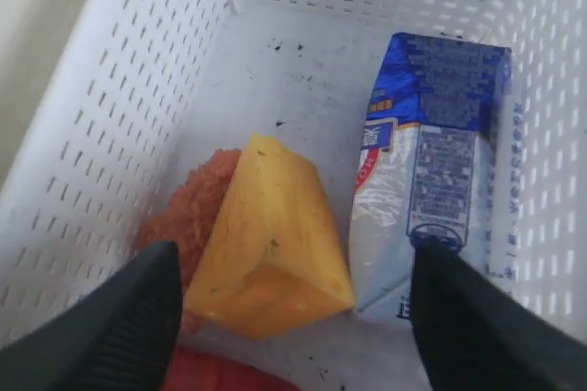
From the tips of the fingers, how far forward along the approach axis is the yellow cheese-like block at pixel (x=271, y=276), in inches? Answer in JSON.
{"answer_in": 0.8}
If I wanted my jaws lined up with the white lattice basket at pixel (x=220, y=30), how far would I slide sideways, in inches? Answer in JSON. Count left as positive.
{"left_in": 1.4}
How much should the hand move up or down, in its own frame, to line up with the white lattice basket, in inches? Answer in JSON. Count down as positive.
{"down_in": -1.6}
